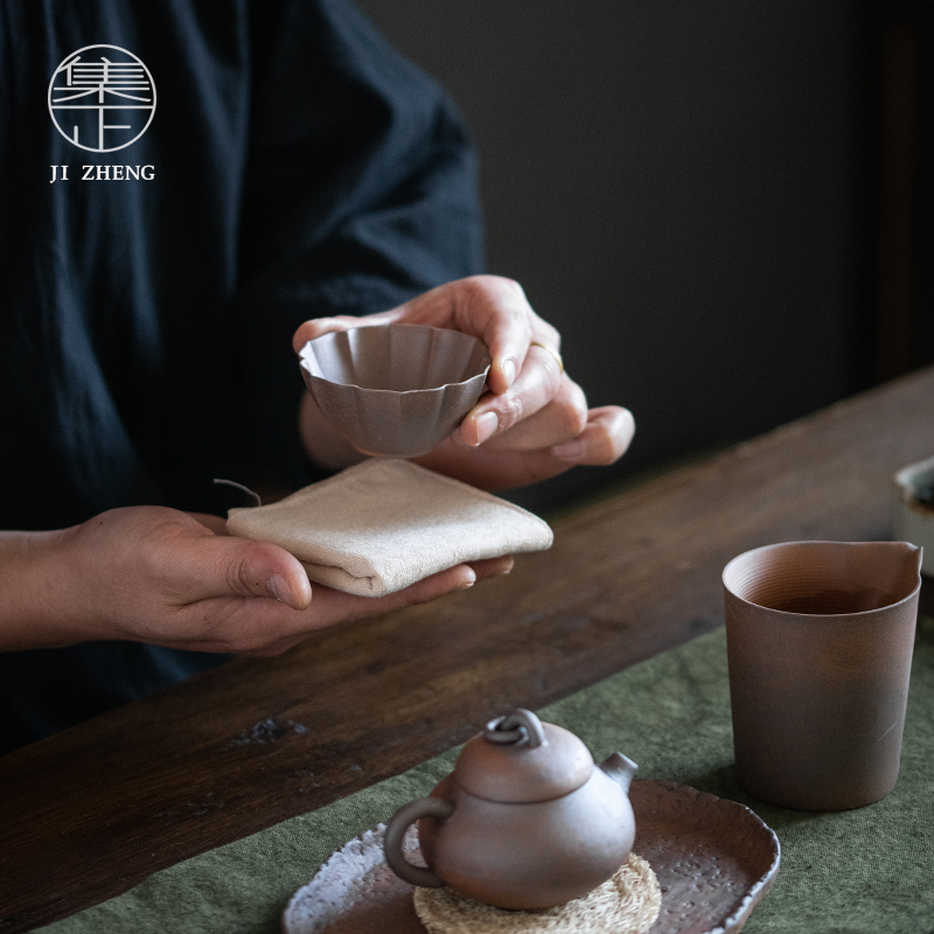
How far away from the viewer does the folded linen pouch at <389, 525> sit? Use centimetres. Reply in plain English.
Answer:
71.8 centimetres.
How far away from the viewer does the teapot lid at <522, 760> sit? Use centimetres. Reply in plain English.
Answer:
56.6 centimetres.
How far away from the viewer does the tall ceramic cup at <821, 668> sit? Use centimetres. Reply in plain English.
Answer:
63.7 centimetres.
